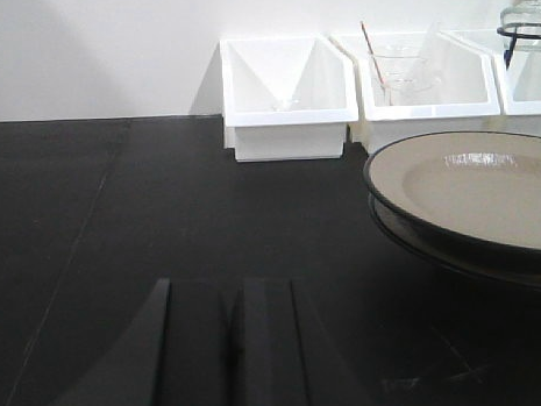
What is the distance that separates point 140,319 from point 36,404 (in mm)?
294

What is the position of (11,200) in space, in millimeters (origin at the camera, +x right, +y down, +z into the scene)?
(-279, -2, 606)

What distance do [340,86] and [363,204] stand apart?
6.77 inches

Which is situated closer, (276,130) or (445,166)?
(445,166)

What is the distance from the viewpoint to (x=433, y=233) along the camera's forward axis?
39.7cm

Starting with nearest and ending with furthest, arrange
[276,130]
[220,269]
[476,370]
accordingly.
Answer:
[476,370] < [220,269] < [276,130]

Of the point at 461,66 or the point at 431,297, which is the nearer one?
the point at 431,297

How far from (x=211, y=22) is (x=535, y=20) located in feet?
1.387

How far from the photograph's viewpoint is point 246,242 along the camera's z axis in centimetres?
52.2

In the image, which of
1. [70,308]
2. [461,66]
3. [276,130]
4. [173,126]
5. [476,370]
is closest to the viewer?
[476,370]

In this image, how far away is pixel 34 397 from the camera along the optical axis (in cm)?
35.4

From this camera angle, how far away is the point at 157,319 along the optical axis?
0.325ft

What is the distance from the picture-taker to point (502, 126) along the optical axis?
0.698m

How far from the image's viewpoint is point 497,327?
1.375ft

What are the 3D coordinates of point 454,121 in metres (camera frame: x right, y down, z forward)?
(0.213, -0.095, 0.684)

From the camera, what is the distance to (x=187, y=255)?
1.641 ft

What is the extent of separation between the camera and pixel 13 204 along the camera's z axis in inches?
23.51

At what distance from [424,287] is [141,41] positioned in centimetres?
56.5

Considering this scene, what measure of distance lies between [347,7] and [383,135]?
24.8cm

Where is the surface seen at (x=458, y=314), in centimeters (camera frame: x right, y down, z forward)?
(13.4, 8.0, 43.1)

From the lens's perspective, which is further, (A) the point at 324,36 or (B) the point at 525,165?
(A) the point at 324,36

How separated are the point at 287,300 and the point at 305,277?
0.368m

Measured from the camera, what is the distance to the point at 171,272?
476 mm
